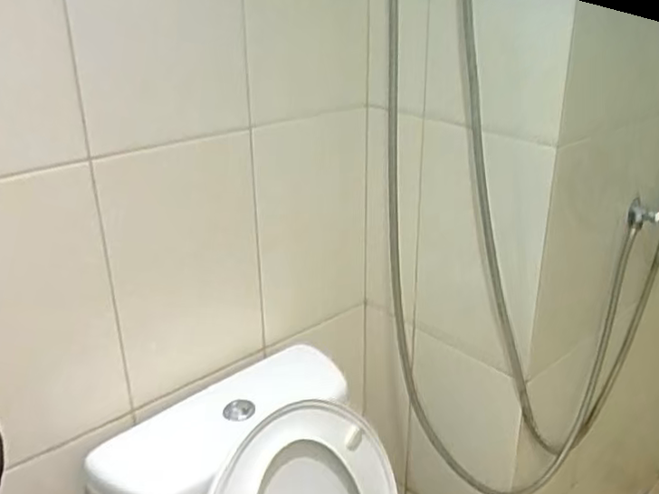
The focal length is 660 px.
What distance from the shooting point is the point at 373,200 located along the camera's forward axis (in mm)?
1118

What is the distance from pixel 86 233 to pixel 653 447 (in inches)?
60.58

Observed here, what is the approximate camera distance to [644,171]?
1.148 metres

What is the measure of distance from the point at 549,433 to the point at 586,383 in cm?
12.1

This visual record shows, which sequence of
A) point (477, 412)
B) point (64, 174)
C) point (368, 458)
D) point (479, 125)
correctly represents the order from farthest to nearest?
point (477, 412) > point (368, 458) > point (479, 125) > point (64, 174)

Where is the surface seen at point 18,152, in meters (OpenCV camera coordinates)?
(-0.433, -0.132, 0.949)

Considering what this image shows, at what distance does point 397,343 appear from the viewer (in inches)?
48.65

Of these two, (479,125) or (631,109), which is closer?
(479,125)

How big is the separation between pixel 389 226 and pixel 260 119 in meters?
0.319

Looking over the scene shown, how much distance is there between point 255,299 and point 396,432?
40.6cm

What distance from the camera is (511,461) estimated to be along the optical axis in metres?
1.144

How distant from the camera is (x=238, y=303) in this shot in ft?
4.016

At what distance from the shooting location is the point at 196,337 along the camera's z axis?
1.226 m

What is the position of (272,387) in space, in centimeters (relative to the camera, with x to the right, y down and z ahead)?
(-8.6, 21.6, 101.8)

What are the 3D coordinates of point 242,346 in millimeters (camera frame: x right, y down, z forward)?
(-161, 185, 1230)

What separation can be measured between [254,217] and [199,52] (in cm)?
59.9

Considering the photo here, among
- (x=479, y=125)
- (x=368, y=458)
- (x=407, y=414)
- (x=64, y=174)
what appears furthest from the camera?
(x=407, y=414)

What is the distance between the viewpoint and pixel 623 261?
3.739ft

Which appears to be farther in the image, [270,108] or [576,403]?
[576,403]

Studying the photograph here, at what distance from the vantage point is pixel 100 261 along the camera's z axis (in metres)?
0.937

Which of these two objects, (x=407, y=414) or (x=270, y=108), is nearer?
(x=270, y=108)

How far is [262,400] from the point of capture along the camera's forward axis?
996 mm

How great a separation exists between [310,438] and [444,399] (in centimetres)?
36.6
